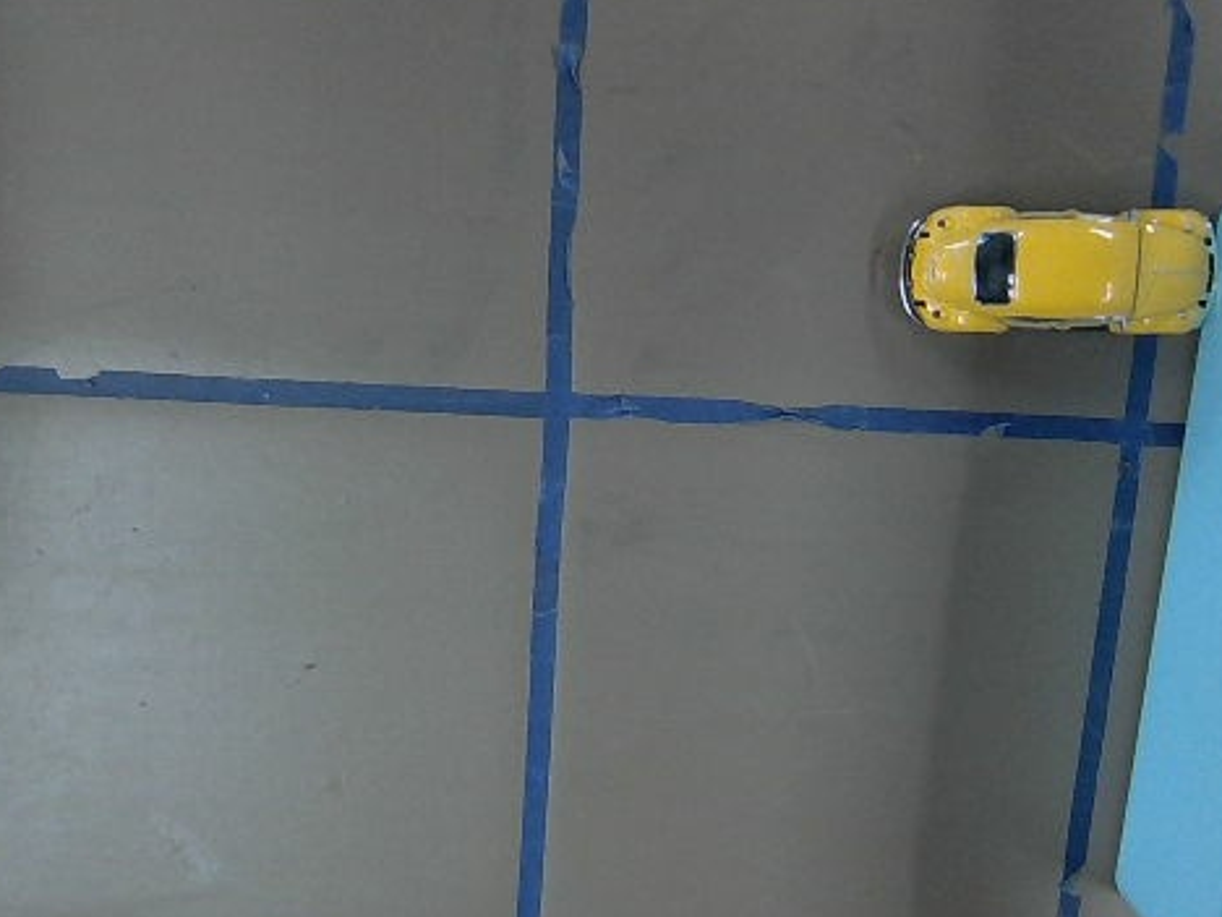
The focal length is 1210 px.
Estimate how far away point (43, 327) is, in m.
0.458
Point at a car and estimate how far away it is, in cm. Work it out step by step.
Location: (985, 270)
Endpoints: (902, 270), (1212, 270)
Apparent span = 1212 - 902 = 310 px
Actual span: about 11.7 cm
Depth = focal length * actual span / apparent span = 1210 * 11.7 / 310 = 45.7 cm
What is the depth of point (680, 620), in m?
0.500
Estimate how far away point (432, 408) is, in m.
0.476
